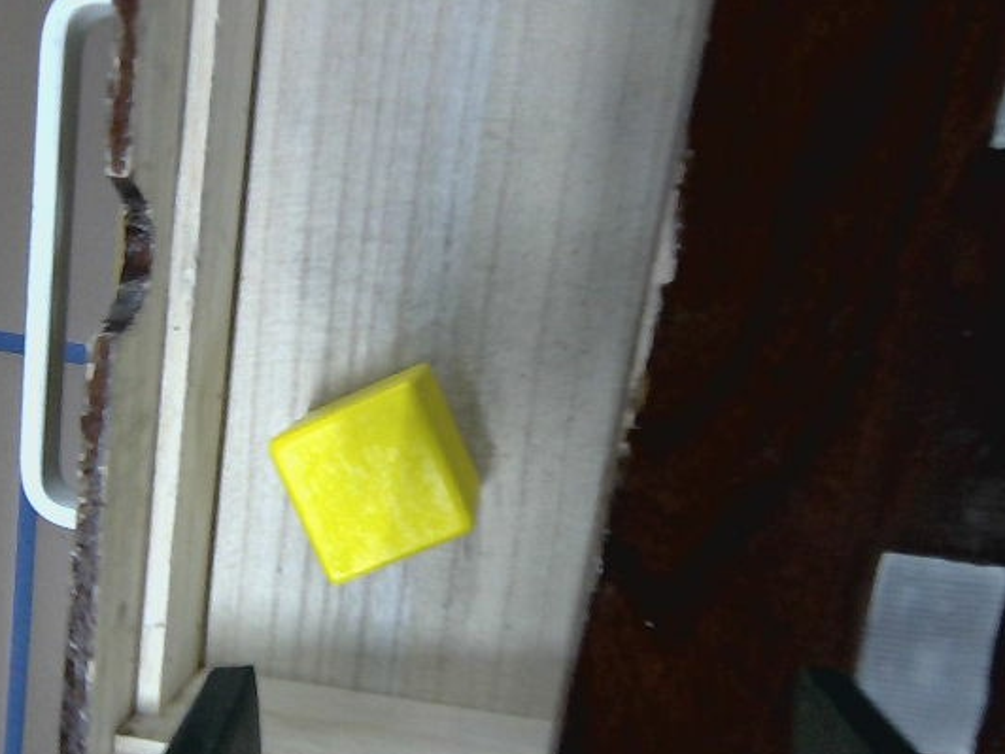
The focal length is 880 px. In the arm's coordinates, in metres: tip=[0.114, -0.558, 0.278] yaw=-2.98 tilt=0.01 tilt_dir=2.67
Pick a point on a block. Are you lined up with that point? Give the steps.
Block: pixel (378, 471)
Where the gripper would land: (485, 424)
Error right in the picture ≈ -0.033 m
Error up in the picture ≈ -0.003 m
Picture right, in the arm's axes = (cos(yaw), sin(yaw)) = (cos(-2.98), sin(-2.98)) = (-0.987, -0.161)
Picture up, in the arm's axes = (-sin(yaw), cos(yaw)) = (0.161, -0.987)
Move = error right * picture right + error up * picture up = -0.033 * (-0.987, -0.161) + (-0.003) * (0.161, -0.987) = (0.032, 0.008) m
Goal = tip + move = (0.114, -0.558) + (0.032, 0.008) = (0.146, -0.550) m
Distance to move = sqrt(0.032^2 + 0.008^2) = 0.033 m
Lined up (within 0.02 m)? 0.033 >= 0.02, so no
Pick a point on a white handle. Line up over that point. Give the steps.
White handle: pixel (84, 2)
Where the gripper would land: (485, 424)
Error right in the picture ≈ -0.115 m
Error up in the picture ≈ 0.132 m
Picture right, in the arm's axes = (cos(yaw), sin(yaw)) = (cos(-2.98), sin(-2.98)) = (-0.987, -0.161)
Picture up, in the arm's axes = (-sin(yaw), cos(yaw)) = (0.161, -0.987)
Move = error right * picture right + error up * picture up = -0.115 * (-0.987, -0.161) + 0.132 * (0.161, -0.987) = (0.135, -0.112) m
Goal = tip + move = (0.114, -0.558) + (0.135, -0.112) = (0.249, -0.670) m
Distance to move = sqrt(0.135^2 + (-0.112)^2) = 0.175 m
Lined up before the move (within 0.02 m)? 0.175 >= 0.02, so no
